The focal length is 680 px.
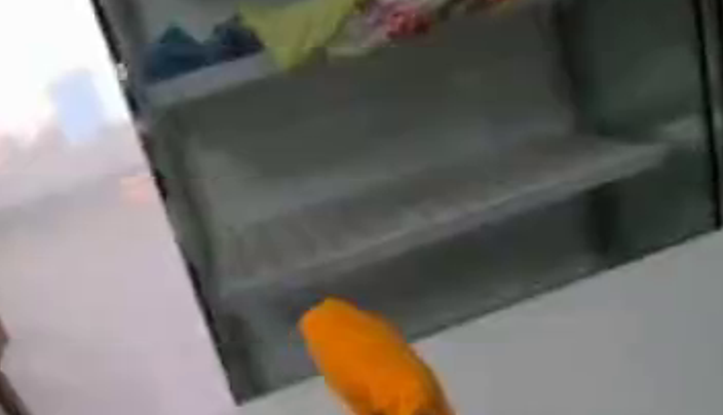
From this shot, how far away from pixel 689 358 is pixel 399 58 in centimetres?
113.0

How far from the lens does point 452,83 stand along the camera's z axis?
1575 millimetres

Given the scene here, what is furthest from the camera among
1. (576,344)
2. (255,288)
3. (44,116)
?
(44,116)

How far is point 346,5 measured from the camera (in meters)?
1.120

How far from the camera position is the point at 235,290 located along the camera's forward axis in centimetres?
117.4

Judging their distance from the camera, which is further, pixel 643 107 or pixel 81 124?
pixel 81 124

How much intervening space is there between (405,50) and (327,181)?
33.7cm

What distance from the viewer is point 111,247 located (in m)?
1.679

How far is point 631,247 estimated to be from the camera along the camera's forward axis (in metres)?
1.619

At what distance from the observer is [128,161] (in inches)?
64.76

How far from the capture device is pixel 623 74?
1.429m

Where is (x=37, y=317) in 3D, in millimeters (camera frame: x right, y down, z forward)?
(-815, 278, 1680)

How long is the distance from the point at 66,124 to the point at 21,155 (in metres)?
0.130

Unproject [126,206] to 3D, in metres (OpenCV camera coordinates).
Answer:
(-0.578, 0.000, 1.667)

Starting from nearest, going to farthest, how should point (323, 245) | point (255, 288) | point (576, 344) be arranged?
point (576, 344) < point (255, 288) < point (323, 245)

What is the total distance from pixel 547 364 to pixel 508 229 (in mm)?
1101

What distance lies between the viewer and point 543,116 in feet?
5.382

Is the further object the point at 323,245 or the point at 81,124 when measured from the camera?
the point at 81,124

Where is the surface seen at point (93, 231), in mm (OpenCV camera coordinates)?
(-660, 60, 1665)

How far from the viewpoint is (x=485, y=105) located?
1.603 metres

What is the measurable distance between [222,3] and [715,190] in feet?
3.433

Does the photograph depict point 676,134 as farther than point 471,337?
Yes

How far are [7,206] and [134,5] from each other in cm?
59.5
